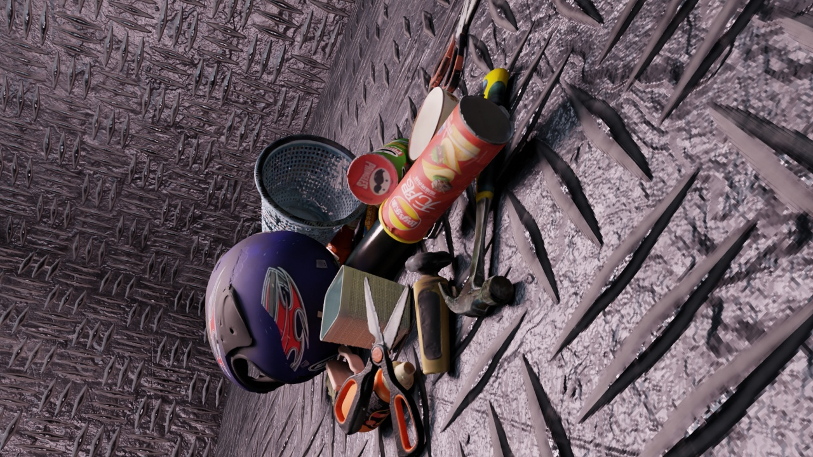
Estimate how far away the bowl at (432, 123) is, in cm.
85.0
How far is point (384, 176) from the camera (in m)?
1.123
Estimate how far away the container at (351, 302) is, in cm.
85.7
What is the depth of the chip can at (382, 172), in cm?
89.6
